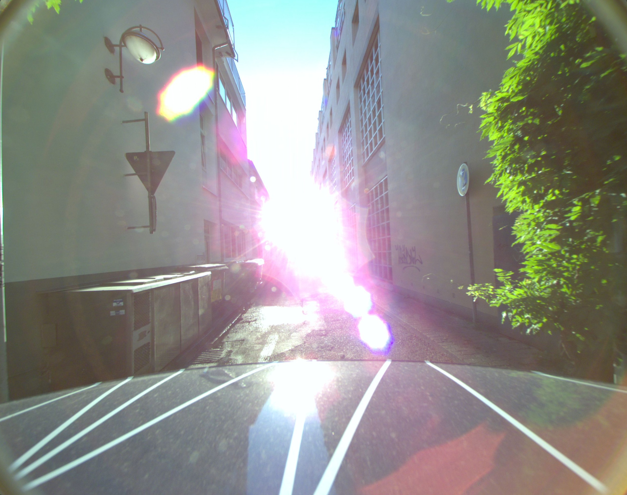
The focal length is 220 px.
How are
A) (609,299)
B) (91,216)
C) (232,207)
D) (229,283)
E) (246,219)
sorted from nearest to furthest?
1. (609,299)
2. (91,216)
3. (229,283)
4. (232,207)
5. (246,219)

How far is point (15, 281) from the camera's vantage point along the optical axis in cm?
222

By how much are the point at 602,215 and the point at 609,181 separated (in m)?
0.21

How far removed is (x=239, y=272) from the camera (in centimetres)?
876

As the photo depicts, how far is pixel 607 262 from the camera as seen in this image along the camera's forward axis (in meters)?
1.42

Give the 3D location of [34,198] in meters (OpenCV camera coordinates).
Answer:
(-3.15, -0.58, 2.48)

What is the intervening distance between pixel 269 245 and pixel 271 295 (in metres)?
11.5

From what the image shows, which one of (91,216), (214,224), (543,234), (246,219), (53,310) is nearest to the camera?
(543,234)

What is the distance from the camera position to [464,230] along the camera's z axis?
440 cm

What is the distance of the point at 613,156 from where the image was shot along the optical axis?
1436 millimetres

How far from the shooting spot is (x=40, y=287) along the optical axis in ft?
8.13

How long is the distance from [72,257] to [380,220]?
1103cm

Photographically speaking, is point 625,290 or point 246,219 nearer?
point 625,290

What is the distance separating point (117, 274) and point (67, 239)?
908 millimetres

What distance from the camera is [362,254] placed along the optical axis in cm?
1146

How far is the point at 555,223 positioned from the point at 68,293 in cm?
524

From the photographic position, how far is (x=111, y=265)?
3430 mm

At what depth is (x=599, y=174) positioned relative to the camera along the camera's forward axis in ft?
4.77

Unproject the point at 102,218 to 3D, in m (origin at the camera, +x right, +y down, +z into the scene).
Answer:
(-3.21, -0.48, 3.33)

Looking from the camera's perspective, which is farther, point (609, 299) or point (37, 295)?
point (37, 295)

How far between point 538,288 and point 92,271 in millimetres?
5179

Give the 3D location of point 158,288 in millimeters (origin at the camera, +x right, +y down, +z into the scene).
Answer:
(-2641, 645, 3718)

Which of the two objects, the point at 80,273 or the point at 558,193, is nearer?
the point at 558,193
